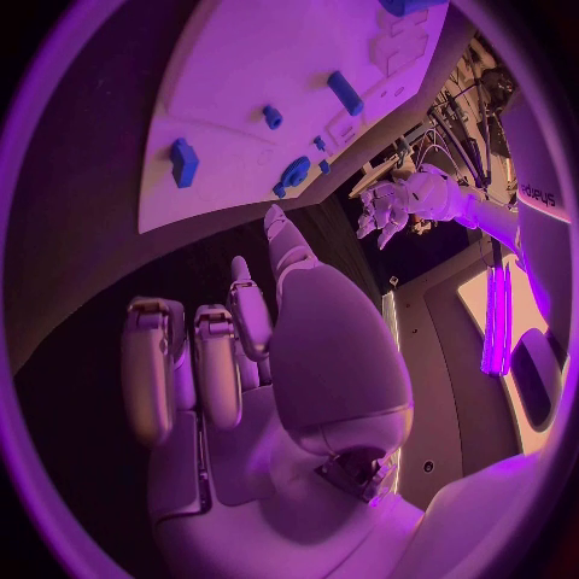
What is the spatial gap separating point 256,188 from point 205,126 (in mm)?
158

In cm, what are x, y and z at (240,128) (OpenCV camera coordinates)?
(-3.6, -10.5, 10.5)

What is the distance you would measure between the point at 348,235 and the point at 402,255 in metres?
1.267

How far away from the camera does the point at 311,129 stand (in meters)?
0.184

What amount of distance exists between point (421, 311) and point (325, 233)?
1.758m

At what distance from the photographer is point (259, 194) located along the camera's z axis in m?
0.272

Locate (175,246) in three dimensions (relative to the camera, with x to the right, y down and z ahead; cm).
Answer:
(-17.0, -5.3, 21.6)

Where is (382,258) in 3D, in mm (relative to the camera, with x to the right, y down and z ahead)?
(1858, -470, 2747)

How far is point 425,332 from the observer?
1614mm

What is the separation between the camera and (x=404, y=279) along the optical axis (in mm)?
2649

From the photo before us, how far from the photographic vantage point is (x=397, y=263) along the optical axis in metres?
2.648

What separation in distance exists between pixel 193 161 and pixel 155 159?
0.035 m

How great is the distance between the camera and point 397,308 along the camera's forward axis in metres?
2.347

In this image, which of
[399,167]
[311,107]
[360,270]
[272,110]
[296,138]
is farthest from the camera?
[360,270]

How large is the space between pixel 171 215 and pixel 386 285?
134.73 inches

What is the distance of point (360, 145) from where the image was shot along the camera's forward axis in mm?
346

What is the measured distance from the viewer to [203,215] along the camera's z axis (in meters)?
0.207

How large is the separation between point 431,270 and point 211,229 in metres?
3.514

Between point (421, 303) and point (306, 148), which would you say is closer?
point (306, 148)

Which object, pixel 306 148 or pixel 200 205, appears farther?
pixel 306 148

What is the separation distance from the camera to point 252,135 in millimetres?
134

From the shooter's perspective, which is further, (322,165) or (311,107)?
(322,165)

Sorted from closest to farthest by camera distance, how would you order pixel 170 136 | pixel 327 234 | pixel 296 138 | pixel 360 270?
pixel 170 136 < pixel 296 138 < pixel 327 234 < pixel 360 270
